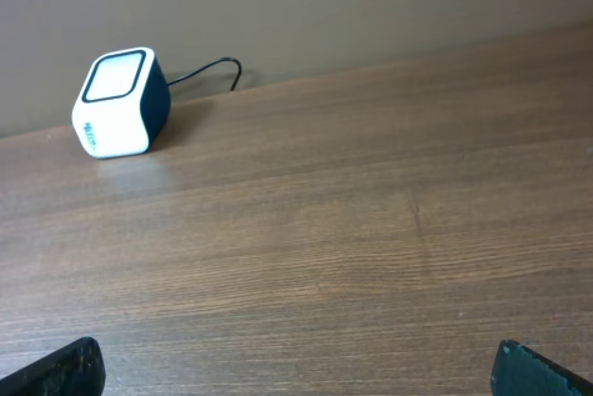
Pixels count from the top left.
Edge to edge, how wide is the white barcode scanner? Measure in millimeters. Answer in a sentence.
That'd be about 113 mm.
